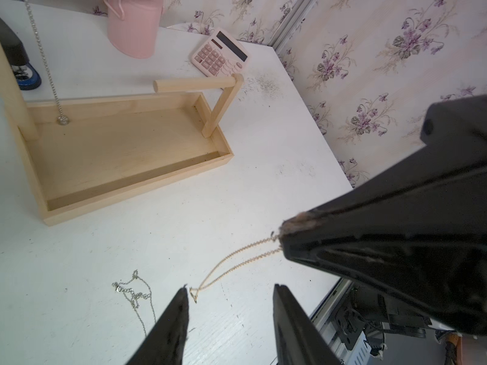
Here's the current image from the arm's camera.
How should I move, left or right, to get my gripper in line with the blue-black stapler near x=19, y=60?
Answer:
Left, judging by the image.
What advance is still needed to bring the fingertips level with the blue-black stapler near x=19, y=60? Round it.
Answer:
Around 26 cm forward.
